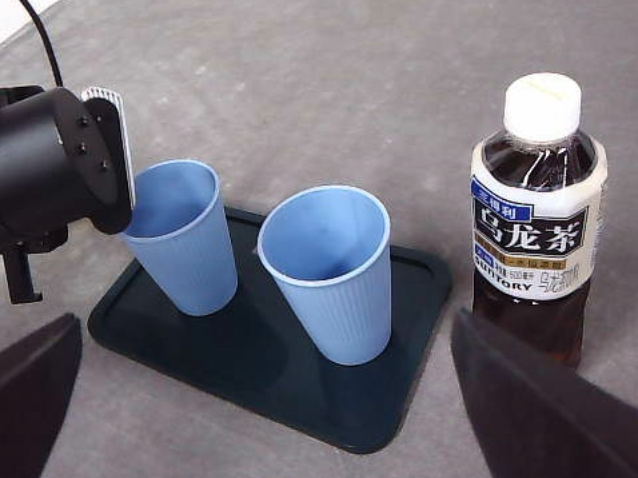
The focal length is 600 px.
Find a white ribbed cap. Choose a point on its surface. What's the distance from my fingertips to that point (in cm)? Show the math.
Where the fingertips would meet: pixel (270, 330), depth ≈ 12.3 cm
White ribbed cap: pixel (543, 100), depth ≈ 26.3 cm
Ahead = object depth - fingertip depth = 26.3 - 12.3 = 14.0 cm
Right of the fingertips ≈ 12.0 cm
Down from the fingertips ≈ -6.7 cm
Distance = sqrt(ahead^2 + right^2 + down^2) = sqrt(14.0^2 + 12.0^2 + (-6.7)^2) = 19.6 cm
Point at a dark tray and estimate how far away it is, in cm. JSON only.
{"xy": [247, 354], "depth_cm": 44.3}
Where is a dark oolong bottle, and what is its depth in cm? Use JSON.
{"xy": [541, 171], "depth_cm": 27.1}
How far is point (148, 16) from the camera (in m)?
0.918
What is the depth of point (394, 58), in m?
0.677
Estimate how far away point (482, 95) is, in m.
0.593
